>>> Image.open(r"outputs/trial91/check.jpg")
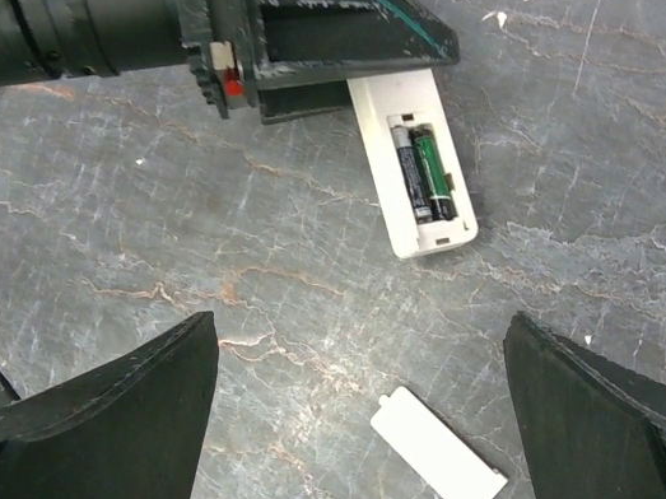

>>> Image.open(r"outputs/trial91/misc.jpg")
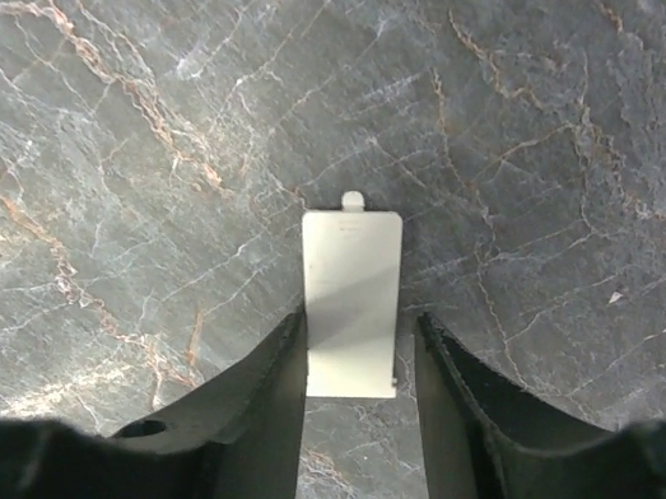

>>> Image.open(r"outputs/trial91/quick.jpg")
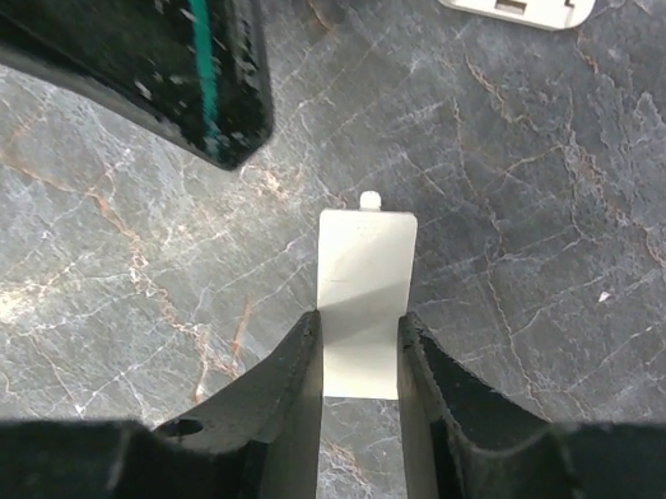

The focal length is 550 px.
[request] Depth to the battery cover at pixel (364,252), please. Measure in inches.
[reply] approx. 5.4 inches
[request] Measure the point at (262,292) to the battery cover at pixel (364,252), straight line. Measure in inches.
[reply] approx. 2.0 inches
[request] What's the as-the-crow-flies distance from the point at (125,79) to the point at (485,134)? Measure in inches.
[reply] approx. 3.9 inches
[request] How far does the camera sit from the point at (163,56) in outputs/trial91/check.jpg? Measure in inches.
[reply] approx. 8.6 inches
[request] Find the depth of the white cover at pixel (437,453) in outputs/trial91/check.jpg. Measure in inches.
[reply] approx. 9.5 inches
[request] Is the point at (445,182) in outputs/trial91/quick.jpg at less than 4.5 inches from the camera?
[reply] no
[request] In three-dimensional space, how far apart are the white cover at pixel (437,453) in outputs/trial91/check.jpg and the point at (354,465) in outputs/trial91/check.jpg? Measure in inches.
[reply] approx. 1.6 inches
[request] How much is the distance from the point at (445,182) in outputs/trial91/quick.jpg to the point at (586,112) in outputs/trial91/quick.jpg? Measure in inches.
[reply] approx. 1.7 inches
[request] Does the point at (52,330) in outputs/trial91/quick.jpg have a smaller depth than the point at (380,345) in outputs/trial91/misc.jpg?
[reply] no
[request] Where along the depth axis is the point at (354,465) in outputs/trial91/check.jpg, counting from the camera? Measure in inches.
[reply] approx. 10.1 inches
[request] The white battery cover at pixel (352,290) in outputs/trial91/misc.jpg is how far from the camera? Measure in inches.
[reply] approx. 5.6 inches
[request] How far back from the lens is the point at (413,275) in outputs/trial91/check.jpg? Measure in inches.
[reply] approx. 10.3 inches
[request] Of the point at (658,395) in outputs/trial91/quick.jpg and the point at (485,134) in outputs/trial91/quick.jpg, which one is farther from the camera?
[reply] the point at (658,395) in outputs/trial91/quick.jpg
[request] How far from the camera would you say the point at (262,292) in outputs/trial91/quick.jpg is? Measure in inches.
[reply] approx. 6.9 inches
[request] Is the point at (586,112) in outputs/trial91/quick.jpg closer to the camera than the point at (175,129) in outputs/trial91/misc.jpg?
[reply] no
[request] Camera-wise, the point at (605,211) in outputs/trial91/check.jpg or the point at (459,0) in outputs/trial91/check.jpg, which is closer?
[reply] the point at (605,211) in outputs/trial91/check.jpg
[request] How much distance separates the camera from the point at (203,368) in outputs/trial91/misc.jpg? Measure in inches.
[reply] approx. 6.4 inches
